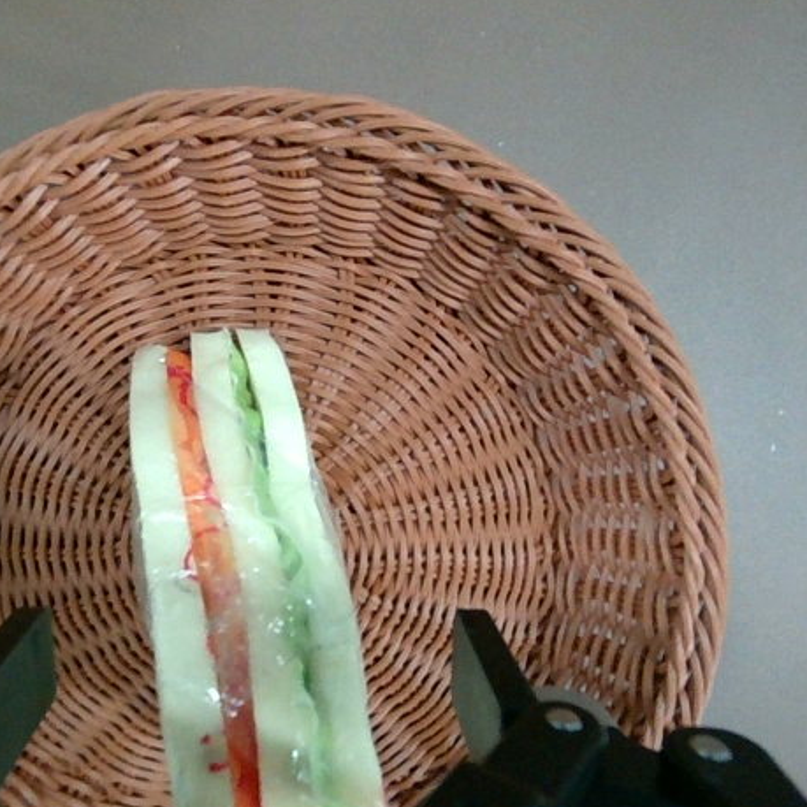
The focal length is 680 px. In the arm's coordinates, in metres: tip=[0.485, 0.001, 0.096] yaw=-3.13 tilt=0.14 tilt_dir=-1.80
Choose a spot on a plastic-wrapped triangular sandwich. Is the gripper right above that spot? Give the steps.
Plastic-wrapped triangular sandwich: pixel (252, 593)
Where the gripper would land: (258, 625)
Offset right in the image ~ -0.001 m
Offset up in the image ~ 0.007 m
Image right, in the arm's axes = (cos(yaw), sin(yaw)) = (cos(-3.13), sin(-3.13)) = (-1.000, -0.012)
Image up, in the arm's axes = (-sin(yaw), cos(yaw)) = (0.012, -1.000)
Move = offset right * image right + offset up * image up = -0.001 * (-1.000, -0.012) + 0.007 * (0.012, -1.000) = (0.001, -0.007) m
New position = tip + move = (0.485, 0.001) + (0.001, -0.007) = (0.486, -0.006) m
Distance to move = sqrt(0.001**2 + (-0.007)**2) = 0.007 m
Lined up (within 0.02 m)? 0.007 < 0.02, so yes
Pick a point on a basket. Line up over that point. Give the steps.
Basket: pixel (570, 415)
Where the gripper would land: (258, 625)
Offset right in the image ~ 0.105 m
Offset up in the image ~ 0.046 m
Image right, in the arm's axes = (cos(yaw), sin(yaw)) = (cos(-3.13), sin(-3.13)) = (-1.000, -0.012)
Image up, in the arm's axes = (-sin(yaw), cos(yaw)) = (0.012, -1.000)
Move = offset right * image right + offset up * image up = 0.105 * (-1.000, -0.012) + 0.046 * (0.012, -1.000) = (-0.104, -0.047) m
New position = tip + move = (0.485, 0.001) + (-0.104, -0.047) = (0.381, -0.046) m
Distance to move = sqrt((-0.104)**2 + (-0.047)**2) = 0.114 m
Lined up already (within 0.02 m)? 0.114 >= 0.02, so no
